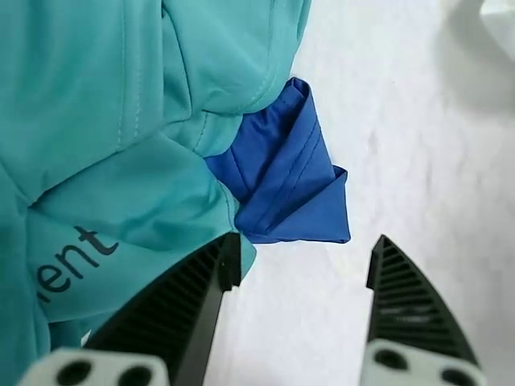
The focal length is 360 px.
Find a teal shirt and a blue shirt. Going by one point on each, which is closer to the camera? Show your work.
Teal shirt: pixel (105, 121), depth ≈ 13.3 cm
Blue shirt: pixel (290, 181), depth ≈ 19.2 cm
Depths: 13.3 < 19.2
Closer: teal shirt
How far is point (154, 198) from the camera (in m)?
0.157
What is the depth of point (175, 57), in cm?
15.0
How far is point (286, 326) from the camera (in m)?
0.242
